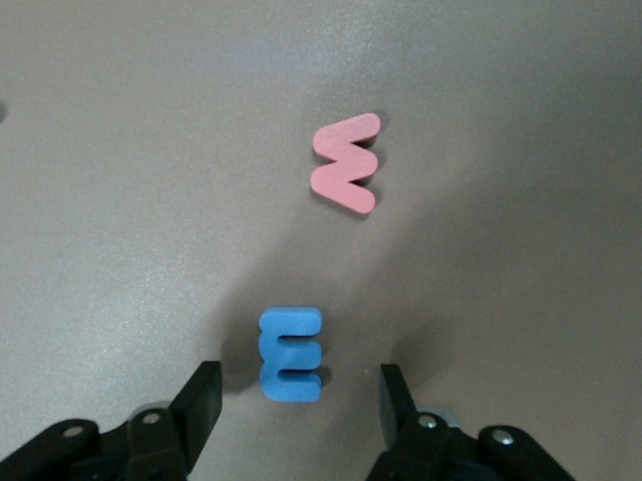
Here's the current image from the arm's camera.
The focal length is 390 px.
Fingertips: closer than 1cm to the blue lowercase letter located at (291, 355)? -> no
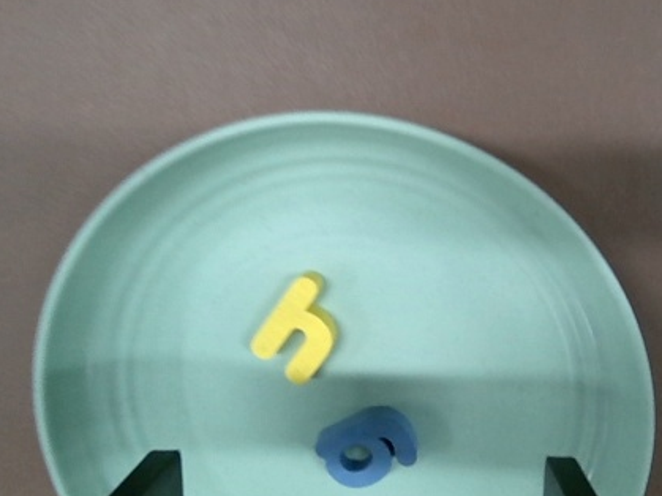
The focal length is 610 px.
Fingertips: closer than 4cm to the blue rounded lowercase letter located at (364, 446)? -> no
